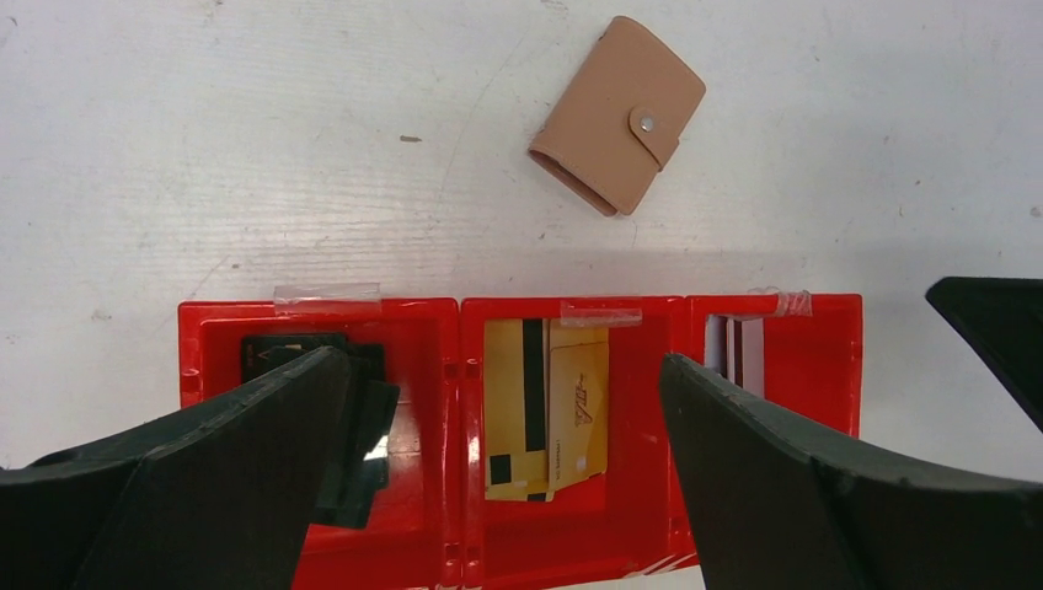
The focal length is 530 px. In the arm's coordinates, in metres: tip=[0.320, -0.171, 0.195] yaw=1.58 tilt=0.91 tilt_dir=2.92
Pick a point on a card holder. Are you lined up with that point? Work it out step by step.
Card holder: at (603, 144)
Going straight down, the gripper lands at: (448, 335)
Error right in the picture ≈ 0.102 m
Error up in the picture ≈ 0.112 m
Picture right, in the arm's axes = (cos(yaw), sin(yaw)) = (cos(1.58), sin(1.58)) = (-0.009, 1.000)
Picture up, in the arm's axes = (-sin(yaw), cos(yaw)) = (-1.000, -0.009)
Move = error right × picture right + error up × picture up = 0.102 × (-0.009, 1.000) + 0.112 × (-1.000, -0.009) = (-0.113, 0.101) m
New position = tip + move = (0.320, -0.171) + (-0.113, 0.101) = (0.207, -0.070) m
Length of the move = √((-0.113)² + 0.101²) = 0.152 m
Lined up (within 0.02 m)? 0.152 ≥ 0.02, so no
